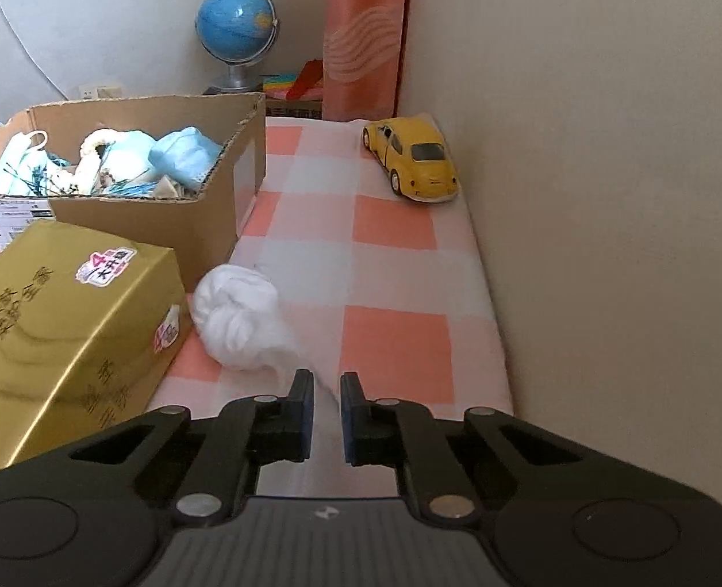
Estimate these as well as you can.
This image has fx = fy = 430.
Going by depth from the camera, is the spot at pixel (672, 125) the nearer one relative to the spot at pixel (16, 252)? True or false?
True.
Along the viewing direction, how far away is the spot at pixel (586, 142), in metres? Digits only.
0.150
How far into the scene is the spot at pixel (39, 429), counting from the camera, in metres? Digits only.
0.103
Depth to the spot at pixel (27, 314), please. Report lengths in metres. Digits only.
0.130
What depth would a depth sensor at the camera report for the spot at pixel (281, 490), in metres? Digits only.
0.156
